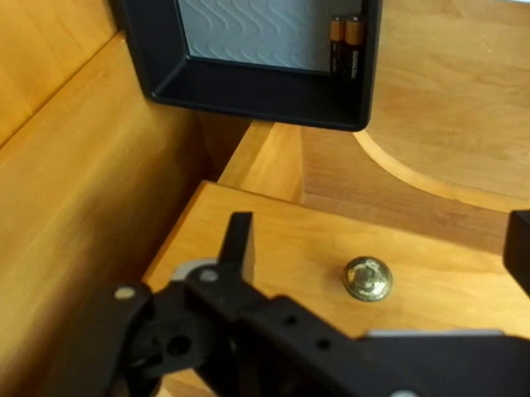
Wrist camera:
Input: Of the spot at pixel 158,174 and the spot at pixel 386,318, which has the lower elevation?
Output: the spot at pixel 158,174
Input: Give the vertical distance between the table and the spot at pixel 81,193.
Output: roughly 15.8 cm
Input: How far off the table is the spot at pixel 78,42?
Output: roughly 9.5 cm
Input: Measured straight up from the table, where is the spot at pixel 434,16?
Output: roughly 0.0 cm
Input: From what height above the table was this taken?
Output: roughly 29.3 cm
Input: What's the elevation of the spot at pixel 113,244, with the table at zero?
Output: roughly 16.0 cm
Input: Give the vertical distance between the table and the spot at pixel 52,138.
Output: roughly 15.3 cm
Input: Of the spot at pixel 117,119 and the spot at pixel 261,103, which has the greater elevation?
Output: the spot at pixel 117,119
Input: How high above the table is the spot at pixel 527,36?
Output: roughly 0.0 cm
